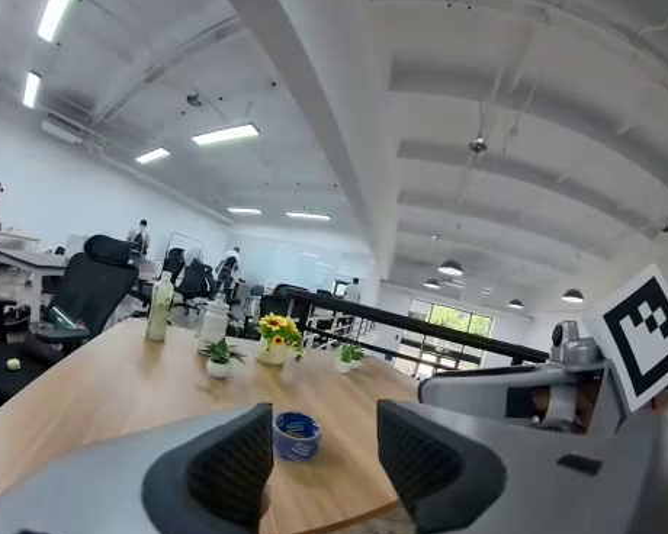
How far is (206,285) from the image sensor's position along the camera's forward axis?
3888 mm

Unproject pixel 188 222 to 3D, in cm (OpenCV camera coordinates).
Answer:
(-400.9, -133.0, 542.7)

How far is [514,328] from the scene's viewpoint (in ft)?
17.687

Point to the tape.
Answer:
[298, 434]

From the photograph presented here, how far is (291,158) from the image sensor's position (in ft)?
14.116

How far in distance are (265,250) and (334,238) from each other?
1944 mm

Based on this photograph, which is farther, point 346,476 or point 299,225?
point 299,225

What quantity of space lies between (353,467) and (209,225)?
22.468ft

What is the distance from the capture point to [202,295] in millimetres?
3793

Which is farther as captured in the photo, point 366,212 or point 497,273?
point 497,273

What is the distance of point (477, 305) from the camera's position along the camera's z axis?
566.4 cm

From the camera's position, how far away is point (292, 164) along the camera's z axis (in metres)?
4.477

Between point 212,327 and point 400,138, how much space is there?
3811 mm

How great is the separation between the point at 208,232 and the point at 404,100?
224.34 inches

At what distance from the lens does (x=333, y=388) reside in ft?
1.987

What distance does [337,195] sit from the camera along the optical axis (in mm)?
5339

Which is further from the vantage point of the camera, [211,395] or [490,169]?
[490,169]

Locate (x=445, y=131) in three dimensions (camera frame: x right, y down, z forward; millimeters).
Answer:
(1617, -2035, 2859)
